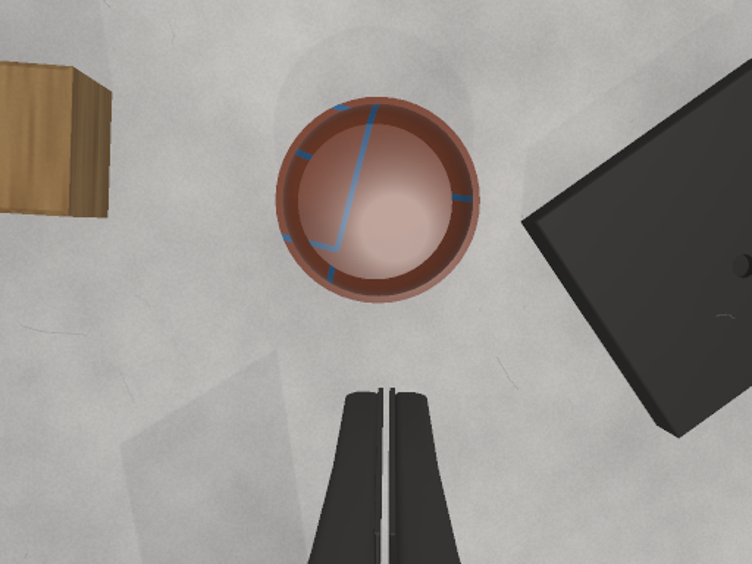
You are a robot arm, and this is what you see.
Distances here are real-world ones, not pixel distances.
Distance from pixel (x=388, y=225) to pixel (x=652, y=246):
3 in
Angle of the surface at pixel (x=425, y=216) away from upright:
90 deg
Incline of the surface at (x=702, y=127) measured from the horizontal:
0 deg
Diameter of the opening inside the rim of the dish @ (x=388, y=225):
2 in
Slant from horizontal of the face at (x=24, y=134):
0 deg
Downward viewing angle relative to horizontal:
83 deg
